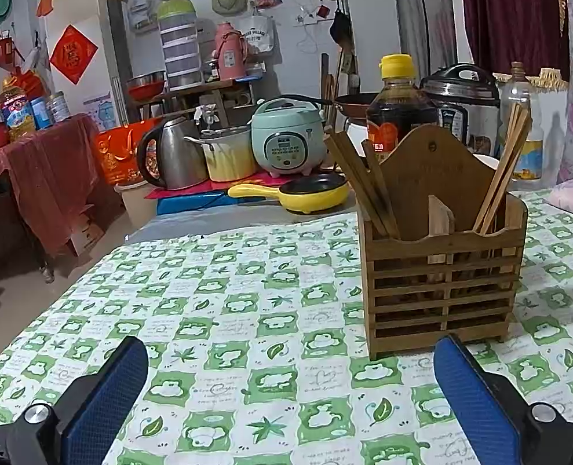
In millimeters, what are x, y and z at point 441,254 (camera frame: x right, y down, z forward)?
(125, 17, 269)

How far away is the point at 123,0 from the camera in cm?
203.0

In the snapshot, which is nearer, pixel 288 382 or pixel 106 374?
pixel 106 374

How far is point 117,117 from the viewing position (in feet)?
7.057

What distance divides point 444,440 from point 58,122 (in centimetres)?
218.0

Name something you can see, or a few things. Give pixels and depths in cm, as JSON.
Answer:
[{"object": "green-and-white checked tablecloth", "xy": [267, 366], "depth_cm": 31.6}, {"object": "yellow pan", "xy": [307, 192], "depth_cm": 71.5}, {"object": "slatted wooden utensil holder", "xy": [444, 285], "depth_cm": 27.5}, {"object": "soy sauce bottle", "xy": [397, 105], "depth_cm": 30.4}]

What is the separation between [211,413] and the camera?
0.872ft

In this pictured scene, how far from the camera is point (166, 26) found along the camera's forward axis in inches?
72.35

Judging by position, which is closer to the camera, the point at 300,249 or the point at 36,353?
the point at 36,353

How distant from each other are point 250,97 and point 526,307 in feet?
6.813

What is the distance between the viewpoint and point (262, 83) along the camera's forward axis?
235.1cm

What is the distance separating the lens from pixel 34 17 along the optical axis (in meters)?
2.018

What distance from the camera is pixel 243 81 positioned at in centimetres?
199.2

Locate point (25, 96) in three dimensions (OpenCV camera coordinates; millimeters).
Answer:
(-1345, -706, 1371)

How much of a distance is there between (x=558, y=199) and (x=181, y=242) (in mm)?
735

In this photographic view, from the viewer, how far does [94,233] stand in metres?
1.948

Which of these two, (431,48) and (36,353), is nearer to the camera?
(36,353)

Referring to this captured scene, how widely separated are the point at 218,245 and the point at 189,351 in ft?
0.937
